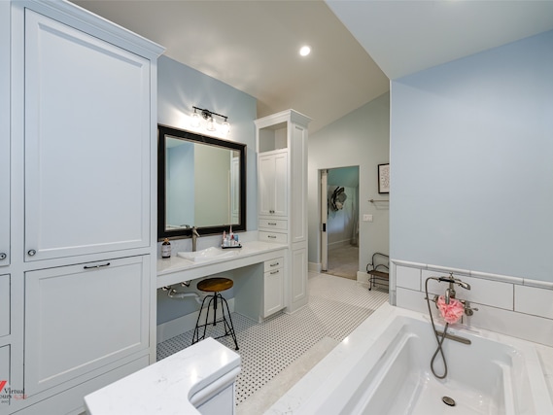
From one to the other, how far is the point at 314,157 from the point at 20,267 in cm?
418

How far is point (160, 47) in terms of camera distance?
1673 mm

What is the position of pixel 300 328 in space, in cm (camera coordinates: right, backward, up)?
(26, -263, -128)

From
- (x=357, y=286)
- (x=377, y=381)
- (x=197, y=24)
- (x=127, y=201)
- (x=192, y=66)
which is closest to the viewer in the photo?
(x=377, y=381)

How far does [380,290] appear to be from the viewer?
12.4 feet

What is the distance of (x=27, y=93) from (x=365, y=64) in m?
3.24

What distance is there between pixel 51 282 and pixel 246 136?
2337mm

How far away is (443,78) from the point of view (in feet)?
5.74

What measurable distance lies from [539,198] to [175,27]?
9.49ft

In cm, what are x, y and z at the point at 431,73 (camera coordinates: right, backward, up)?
(112, -180, 97)

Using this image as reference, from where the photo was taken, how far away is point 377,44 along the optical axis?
1580 mm

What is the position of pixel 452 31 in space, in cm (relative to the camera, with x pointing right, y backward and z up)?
(103, -144, 103)

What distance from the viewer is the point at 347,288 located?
153 inches

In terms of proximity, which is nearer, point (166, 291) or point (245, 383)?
point (245, 383)

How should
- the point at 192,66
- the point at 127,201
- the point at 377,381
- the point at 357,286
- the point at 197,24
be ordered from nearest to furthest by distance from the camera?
the point at 377,381
the point at 127,201
the point at 197,24
the point at 192,66
the point at 357,286

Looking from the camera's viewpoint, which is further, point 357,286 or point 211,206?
point 357,286

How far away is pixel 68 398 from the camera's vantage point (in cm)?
141

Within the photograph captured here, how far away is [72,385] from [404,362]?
201cm

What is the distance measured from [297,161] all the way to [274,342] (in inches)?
78.5

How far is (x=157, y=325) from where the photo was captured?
2.38 m

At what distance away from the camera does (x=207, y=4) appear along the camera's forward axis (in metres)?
1.99

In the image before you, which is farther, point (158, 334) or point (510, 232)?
point (158, 334)

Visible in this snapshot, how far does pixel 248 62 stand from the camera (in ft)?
8.70
